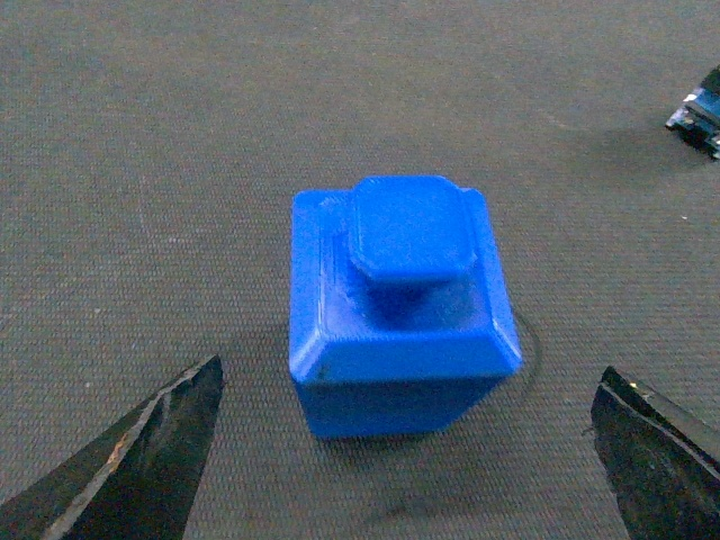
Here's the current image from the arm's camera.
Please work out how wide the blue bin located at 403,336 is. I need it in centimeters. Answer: 4.5 centimeters
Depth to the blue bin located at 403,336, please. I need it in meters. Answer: 0.089 meters
